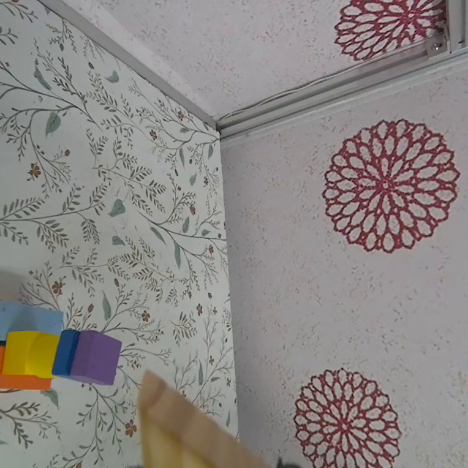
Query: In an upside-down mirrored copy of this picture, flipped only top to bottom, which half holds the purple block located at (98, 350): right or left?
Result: left
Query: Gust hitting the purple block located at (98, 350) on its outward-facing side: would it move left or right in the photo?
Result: right
